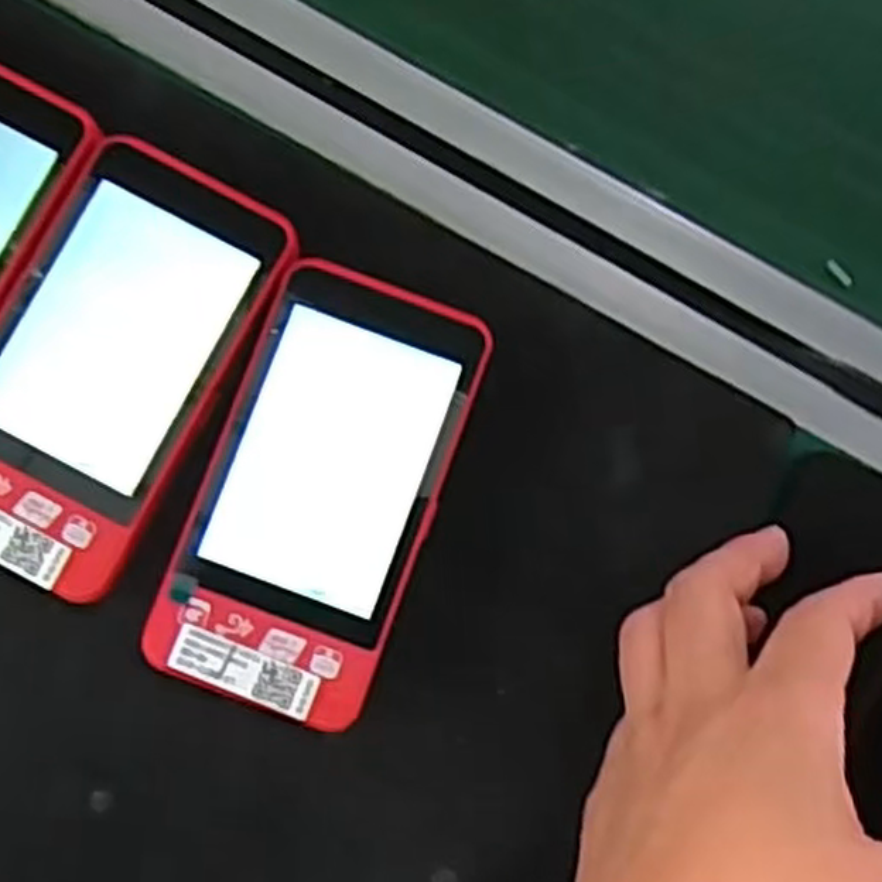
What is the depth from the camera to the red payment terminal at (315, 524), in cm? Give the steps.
Opposite edges: (397, 286), (239, 700)
Physical size across the line of sight ≈ 12.3 cm
Apparent size = √((397 - 239)² + (700 - 286)²) = 443 px
Focal length ≈ 1070 px
Distance = focal length × physical size / apparent size = 1070 × 12.3 / 443 = 29.7 cm
